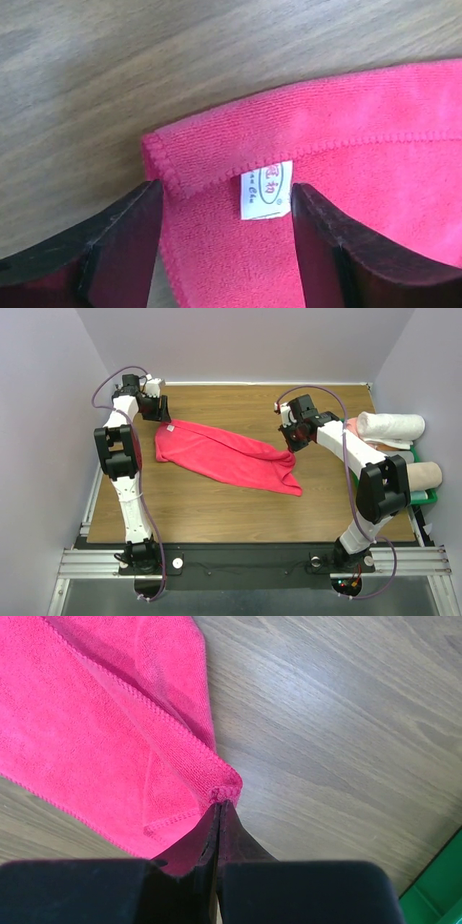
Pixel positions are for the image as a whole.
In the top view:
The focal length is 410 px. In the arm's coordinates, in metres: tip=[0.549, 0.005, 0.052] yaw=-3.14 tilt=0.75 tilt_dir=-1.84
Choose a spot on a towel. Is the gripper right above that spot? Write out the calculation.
Towel: pixel (407, 161)
Spot straight below the gripper: (215, 174)
Offset right in the image ~ 0.097 m
Offset up in the image ~ -0.001 m
Image right, in the arm's axes = (cos(yaw), sin(yaw)) = (cos(-3.14), sin(-3.14)) = (-1.000, -0.002)
Image up, in the arm's axes = (-sin(yaw), cos(yaw)) = (0.002, -1.000)
Move = offset right * image right + offset up * image up = 0.097 * (-1.000, -0.002) + (-0.001) * (0.002, -1.000) = (-0.097, 0.001) m
Target = tip + move = (0.549, 0.005) + (-0.097, 0.001) = (0.452, 0.006) m
Length of the move = sqrt((-0.097)**2 + 0.001**2) = 0.097 m
Lined up (within 0.02 m)? 0.097 >= 0.02, so no
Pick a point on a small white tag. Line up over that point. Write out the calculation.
Small white tag: pixel (267, 191)
Spot straight below the gripper: (215, 174)
Offset right in the image ~ 0.023 m
Offset up in the image ~ -0.009 m
Image right, in the arm's axes = (cos(yaw), sin(yaw)) = (cos(-3.14), sin(-3.14)) = (-1.000, -0.002)
Image up, in the arm's axes = (-sin(yaw), cos(yaw)) = (0.002, -1.000)
Move = offset right * image right + offset up * image up = 0.023 * (-1.000, -0.002) + (-0.009) * (0.002, -1.000) = (-0.023, 0.009) m
Target = tip + move = (0.549, 0.005) + (-0.023, 0.009) = (0.526, 0.014) m
Length of the move = sqrt((-0.023)**2 + 0.009**2) = 0.025 m
Lined up already (within 0.02 m)? 0.025 >= 0.02, so no
